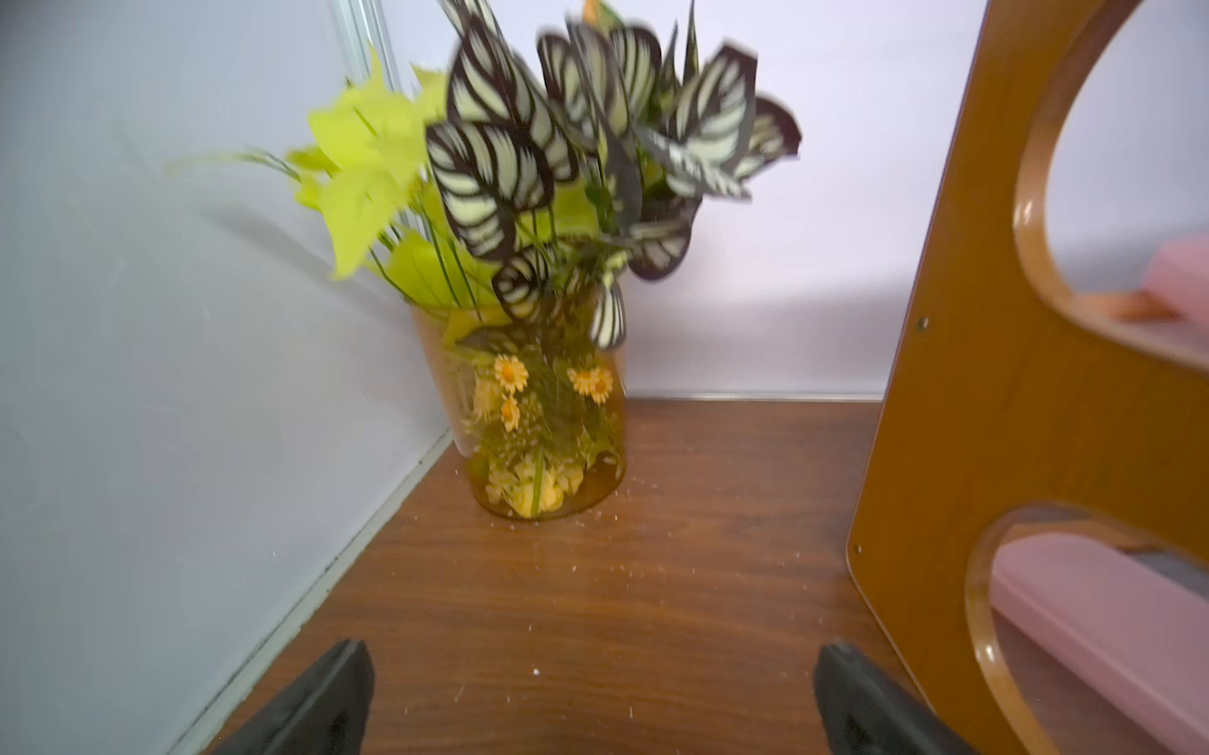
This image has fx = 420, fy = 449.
How wide does the vase measure (millimetres)? Answer in a sentence.
Answer: The vase has a width of 143 mm.
How far does the vase lie from the point of view of this shot (millimetres)? Answer in a sentence.
Answer: The vase is at a depth of 306 mm.
